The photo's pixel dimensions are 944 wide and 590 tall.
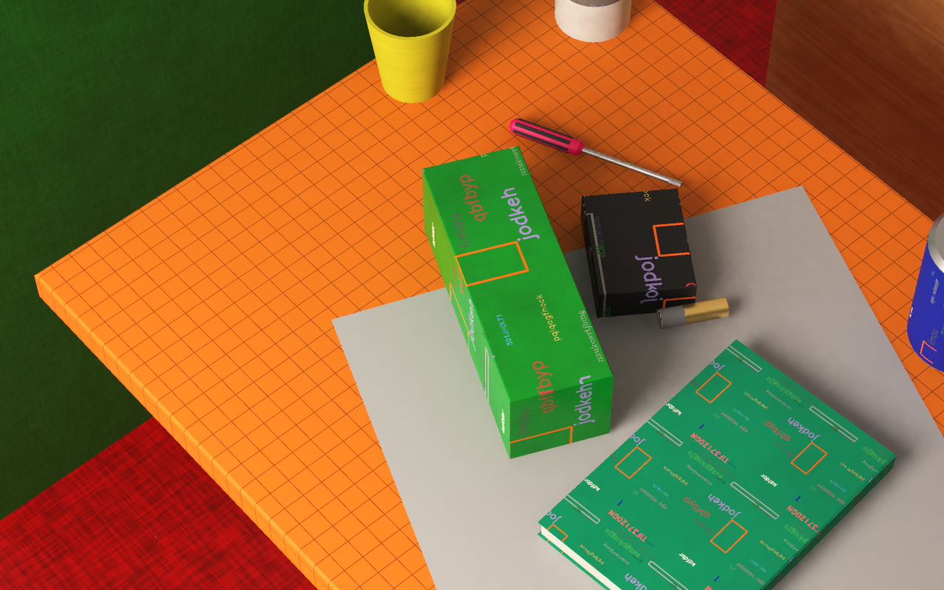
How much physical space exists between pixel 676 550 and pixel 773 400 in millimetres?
140

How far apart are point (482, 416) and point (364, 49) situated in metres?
0.702

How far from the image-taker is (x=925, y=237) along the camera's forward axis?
5.686 ft

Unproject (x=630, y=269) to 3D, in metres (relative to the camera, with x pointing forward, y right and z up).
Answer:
(1.682, 0.113, 0.018)

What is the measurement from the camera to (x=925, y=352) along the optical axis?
1.654m

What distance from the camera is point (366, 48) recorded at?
2.258m

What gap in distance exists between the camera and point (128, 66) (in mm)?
2030

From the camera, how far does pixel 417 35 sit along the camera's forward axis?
71.81 inches

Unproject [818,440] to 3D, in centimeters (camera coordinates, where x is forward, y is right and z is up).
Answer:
(160.8, 23.7, -9.9)

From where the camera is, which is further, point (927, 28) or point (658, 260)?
point (927, 28)

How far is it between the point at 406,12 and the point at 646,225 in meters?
0.263

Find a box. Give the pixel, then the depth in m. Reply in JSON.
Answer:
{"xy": [637, 252], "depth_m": 1.691}

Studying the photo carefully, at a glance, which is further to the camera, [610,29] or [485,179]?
[610,29]

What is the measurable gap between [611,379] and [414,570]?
18.3 cm

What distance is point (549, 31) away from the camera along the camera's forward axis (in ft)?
6.098

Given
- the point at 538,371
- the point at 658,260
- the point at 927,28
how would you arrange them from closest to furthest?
1. the point at 538,371
2. the point at 658,260
3. the point at 927,28

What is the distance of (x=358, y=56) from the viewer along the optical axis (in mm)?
2257

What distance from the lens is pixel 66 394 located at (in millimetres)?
2279
